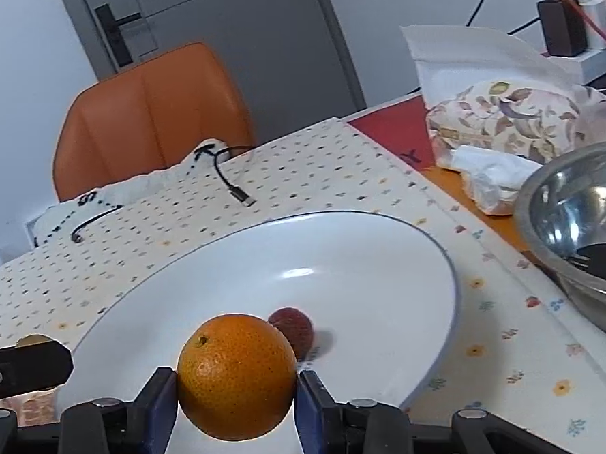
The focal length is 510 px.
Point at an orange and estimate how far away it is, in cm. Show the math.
Location: (237, 367)
Edge pixels: (236, 314), (236, 440)
Size in pixels = 440 − 314 = 126 px
Real size ≈ 3.4 cm
Depth = focal length × real size / size in pixels = 510 × 3.4 / 126 = 13.8 cm
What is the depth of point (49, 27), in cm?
160.5
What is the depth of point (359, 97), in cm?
188.2
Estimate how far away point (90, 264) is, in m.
0.518
